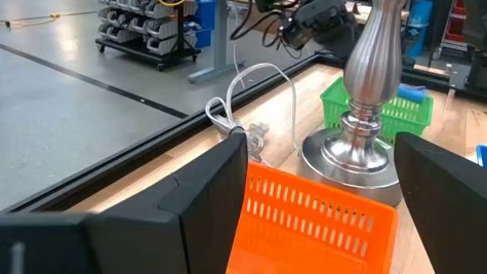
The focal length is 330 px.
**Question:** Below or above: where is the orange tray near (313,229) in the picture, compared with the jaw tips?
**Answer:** below

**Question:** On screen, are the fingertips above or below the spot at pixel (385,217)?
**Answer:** above

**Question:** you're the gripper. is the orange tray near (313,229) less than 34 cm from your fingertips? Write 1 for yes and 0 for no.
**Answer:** 1

